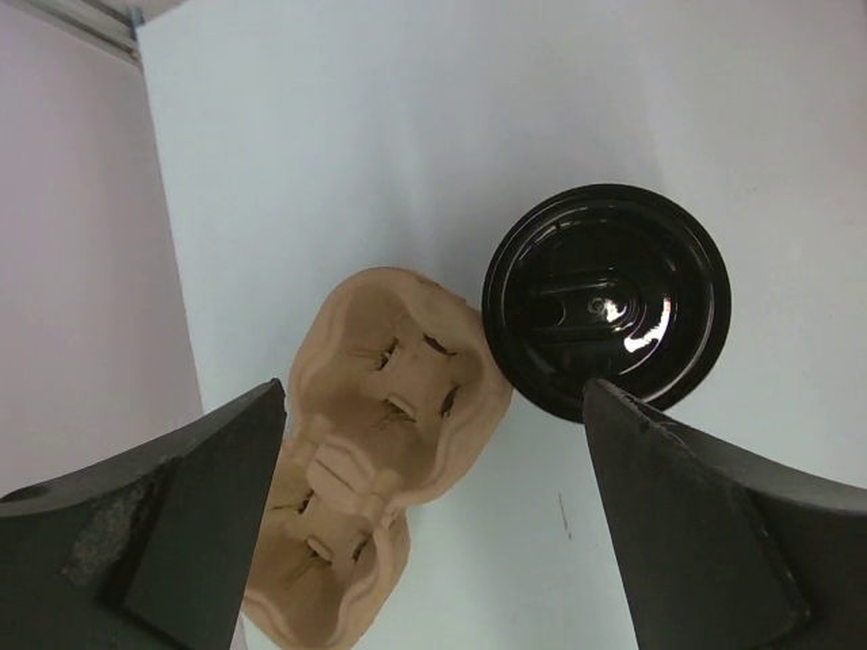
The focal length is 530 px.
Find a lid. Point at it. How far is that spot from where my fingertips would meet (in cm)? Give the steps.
Where the fingertips would meet: at (431, 392), depth ≈ 14.9 cm
Lid: at (606, 283), depth ≈ 21.1 cm
Forward = object depth - fingertip depth = 21.1 - 14.9 = 6.2 cm
Right of the fingertips ≈ 6.9 cm
Down from the fingertips ≈ -3.6 cm
Total distance = √(forward² + right² + down²) = √(6.2² + 6.9² + (-3.6)²) = 10.0 cm
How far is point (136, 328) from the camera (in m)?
0.385
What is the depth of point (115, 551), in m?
0.071
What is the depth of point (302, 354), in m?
0.274
